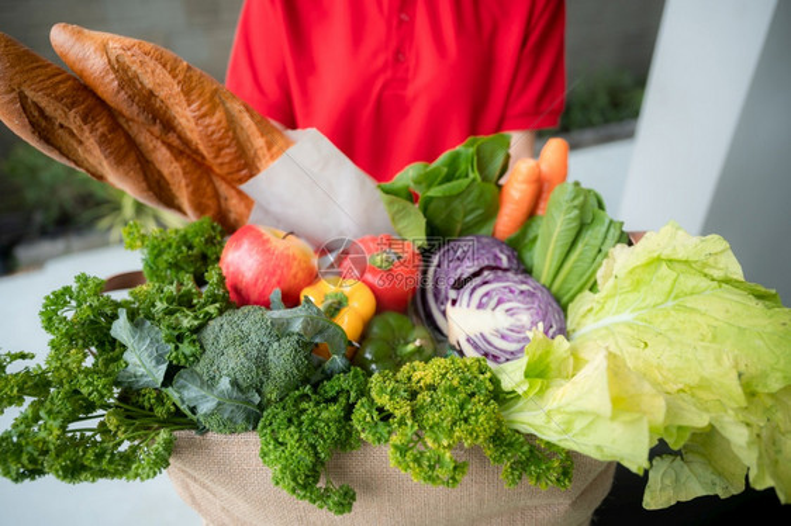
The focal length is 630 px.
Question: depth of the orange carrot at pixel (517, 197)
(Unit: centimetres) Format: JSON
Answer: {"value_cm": 61.9}

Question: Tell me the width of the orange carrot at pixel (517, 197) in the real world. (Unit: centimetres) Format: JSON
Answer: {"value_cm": 3.7}

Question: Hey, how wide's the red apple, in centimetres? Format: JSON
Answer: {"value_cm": 8.7}

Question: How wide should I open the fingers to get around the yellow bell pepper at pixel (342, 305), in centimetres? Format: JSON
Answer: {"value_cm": 7.0}

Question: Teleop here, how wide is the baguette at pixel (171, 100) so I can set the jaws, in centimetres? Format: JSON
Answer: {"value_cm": 7.1}

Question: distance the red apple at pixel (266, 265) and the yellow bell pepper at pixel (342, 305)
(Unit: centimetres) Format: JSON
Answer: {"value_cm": 7.9}

